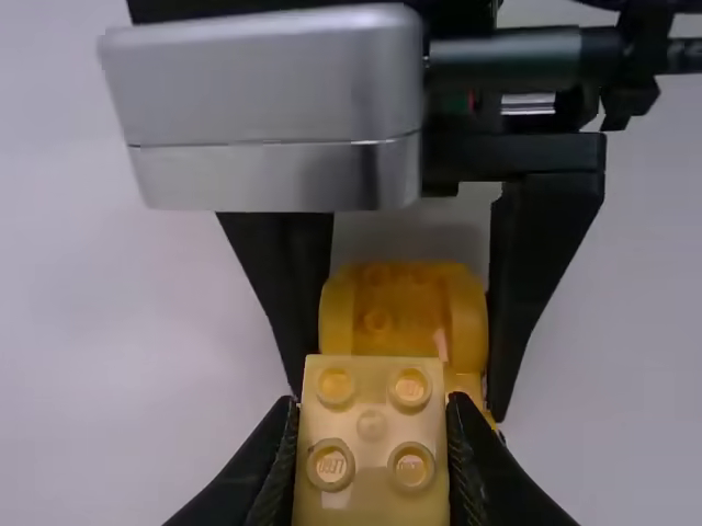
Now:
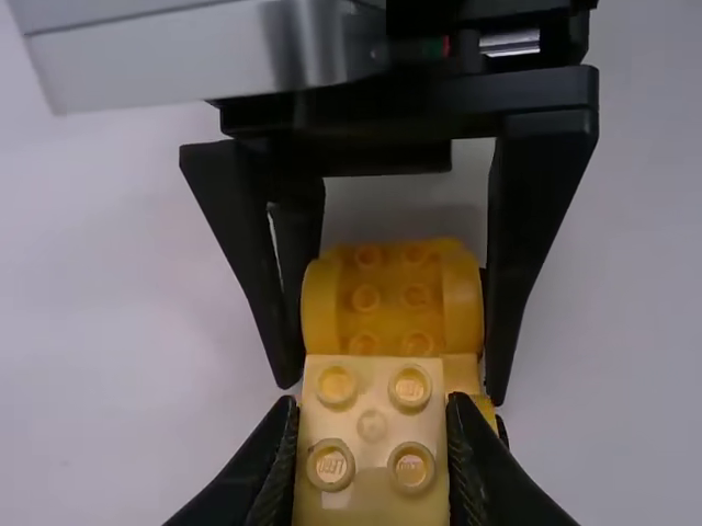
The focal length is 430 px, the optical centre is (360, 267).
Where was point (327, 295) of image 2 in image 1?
[349, 317]
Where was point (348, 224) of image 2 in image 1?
[353, 237]
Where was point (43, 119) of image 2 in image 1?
[27, 123]
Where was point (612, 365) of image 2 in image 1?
[603, 371]
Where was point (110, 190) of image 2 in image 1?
[107, 200]
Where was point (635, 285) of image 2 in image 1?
[621, 296]
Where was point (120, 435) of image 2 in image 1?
[140, 450]
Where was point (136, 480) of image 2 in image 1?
[161, 493]
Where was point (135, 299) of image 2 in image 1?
[144, 314]
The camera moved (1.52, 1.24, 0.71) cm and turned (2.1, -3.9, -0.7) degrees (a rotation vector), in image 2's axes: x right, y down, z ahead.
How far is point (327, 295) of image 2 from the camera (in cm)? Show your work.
In image 1: (349, 317)
Lens distortion: small
Corrected for the turn = (349, 317) rotated by (-2.1, 3.9, 0.7) degrees = (378, 333)
Shift in x = 378 − 327 = 51 px
Pixels from centre = 378 − 360 = 18 px
Depth = (focal length × move right − pixels from centre × move ahead) / shift = (430 × 1.52 − 18 × 0.71) / 51 = (653.6 − 12.78) / 51 = 640.82 / 51 = 12.6 cm
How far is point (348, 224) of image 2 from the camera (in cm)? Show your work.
In image 1: (353, 237)
Lens distortion: small
Corrected for the turn = (353, 237) rotated by (-2.1, 3.9, 0.7) degrees = (383, 253)
Shift in x = 383 − 348 = 35 px
Pixels from centre = 383 − 360 = 23 px
Depth = (focal length × move right − pixels from centre × move ahead) / shift = (430 × 1.52 − 23 × 0.71) / 35 = (653.6 − 16.33) / 35 = 637.27 / 35 = 18.2 cm
